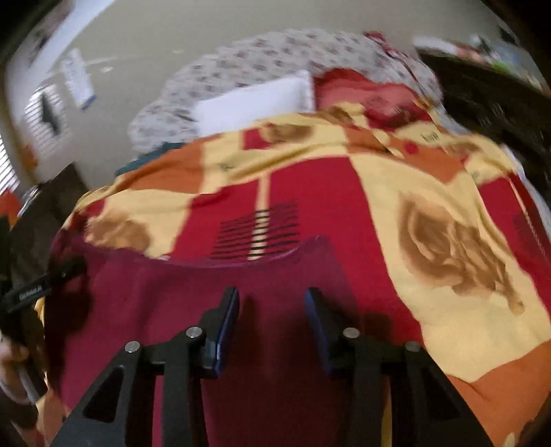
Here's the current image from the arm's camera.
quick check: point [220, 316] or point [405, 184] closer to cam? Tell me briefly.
Going with point [220, 316].

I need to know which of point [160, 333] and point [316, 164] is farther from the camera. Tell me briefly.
Point [316, 164] is further away.

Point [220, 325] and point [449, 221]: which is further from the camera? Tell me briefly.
My answer is point [449, 221].

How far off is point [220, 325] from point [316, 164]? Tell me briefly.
Approximately 24.2cm.

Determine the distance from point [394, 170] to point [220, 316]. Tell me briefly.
~26.5cm

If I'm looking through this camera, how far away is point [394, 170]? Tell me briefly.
About 23.5cm.

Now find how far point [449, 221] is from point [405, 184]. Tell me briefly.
Straight line: 8.0cm.

